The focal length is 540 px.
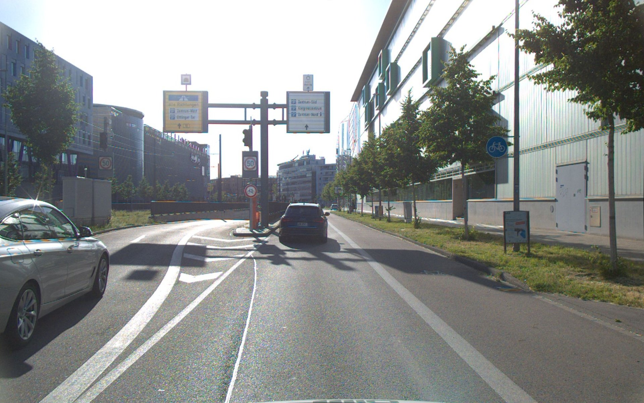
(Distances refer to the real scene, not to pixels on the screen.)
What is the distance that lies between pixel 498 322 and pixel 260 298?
3.65m

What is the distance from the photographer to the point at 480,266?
1341cm

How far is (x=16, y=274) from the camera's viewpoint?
5.29 m

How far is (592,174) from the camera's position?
21.0 meters

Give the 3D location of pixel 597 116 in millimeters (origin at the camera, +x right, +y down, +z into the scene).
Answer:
(5485, -1585, 10989)

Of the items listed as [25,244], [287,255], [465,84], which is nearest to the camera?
[25,244]

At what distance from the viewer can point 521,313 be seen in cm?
783

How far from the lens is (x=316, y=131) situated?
31.7m

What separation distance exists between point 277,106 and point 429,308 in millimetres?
25352

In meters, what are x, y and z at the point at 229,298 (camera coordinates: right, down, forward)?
(-1.56, 1.51, 8.61)

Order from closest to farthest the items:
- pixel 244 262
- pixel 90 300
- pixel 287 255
pixel 90 300 → pixel 244 262 → pixel 287 255

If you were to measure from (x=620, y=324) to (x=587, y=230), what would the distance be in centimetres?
1539

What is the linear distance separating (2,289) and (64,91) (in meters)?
18.1

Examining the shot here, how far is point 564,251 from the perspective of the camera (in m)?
14.9

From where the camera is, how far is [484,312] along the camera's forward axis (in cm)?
786

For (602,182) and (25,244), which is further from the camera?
(602,182)

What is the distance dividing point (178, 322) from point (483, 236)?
54.6 feet

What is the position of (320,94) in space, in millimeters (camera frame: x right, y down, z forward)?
(-426, -5763, 31692)

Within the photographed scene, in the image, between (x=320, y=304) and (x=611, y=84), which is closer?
(x=320, y=304)

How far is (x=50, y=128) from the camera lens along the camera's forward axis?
794 inches

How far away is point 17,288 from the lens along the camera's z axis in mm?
5447

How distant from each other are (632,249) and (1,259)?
15.2m

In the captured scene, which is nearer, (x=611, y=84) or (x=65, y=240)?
(x=65, y=240)
